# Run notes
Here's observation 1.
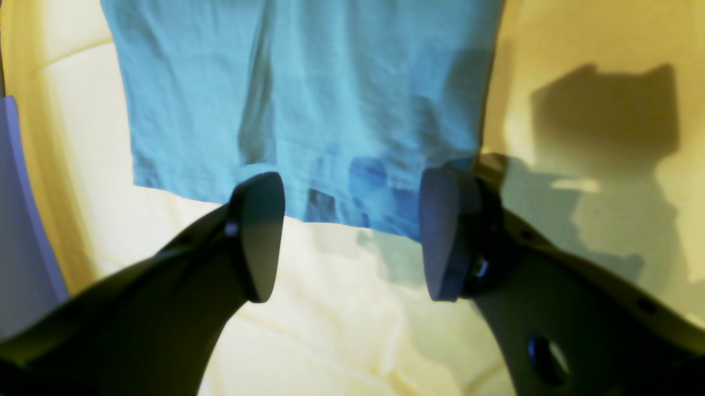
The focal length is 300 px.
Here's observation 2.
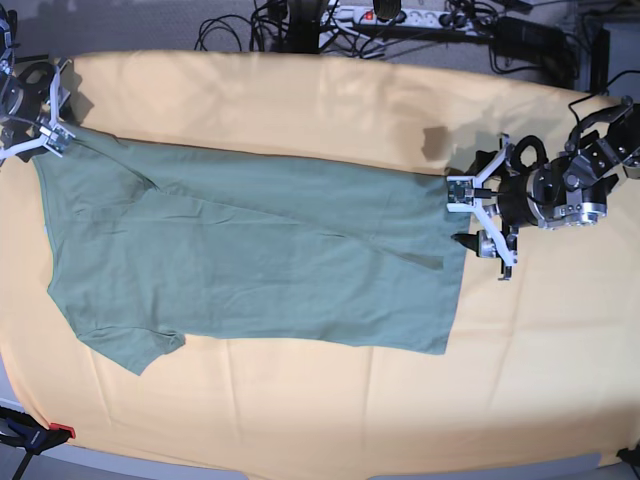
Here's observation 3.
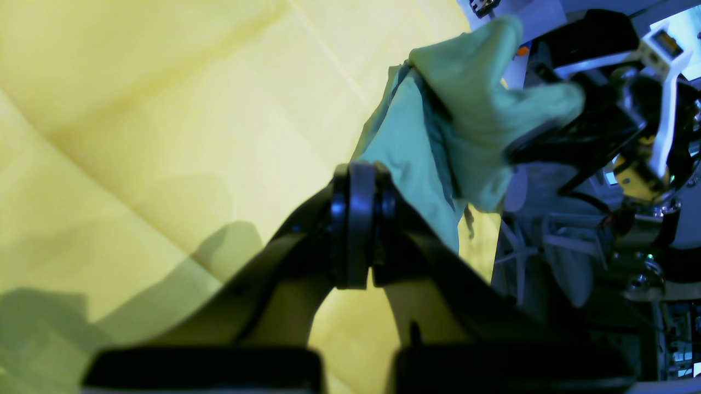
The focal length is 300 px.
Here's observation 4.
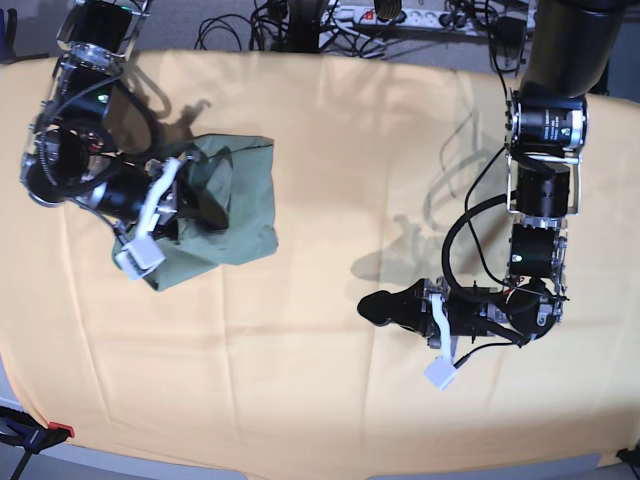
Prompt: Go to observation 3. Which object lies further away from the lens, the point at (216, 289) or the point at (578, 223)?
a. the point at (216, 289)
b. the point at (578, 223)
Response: b

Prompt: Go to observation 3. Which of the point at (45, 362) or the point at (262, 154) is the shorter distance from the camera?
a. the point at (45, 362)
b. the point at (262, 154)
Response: a

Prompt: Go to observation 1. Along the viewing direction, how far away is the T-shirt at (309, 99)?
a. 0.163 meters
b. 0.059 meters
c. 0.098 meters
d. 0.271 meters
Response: a

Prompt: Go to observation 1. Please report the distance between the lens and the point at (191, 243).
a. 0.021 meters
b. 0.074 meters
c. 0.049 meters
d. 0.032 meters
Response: b

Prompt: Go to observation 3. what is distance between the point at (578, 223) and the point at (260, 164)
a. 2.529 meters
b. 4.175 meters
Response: a

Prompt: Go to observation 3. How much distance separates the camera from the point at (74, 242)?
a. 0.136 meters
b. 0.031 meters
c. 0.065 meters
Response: a

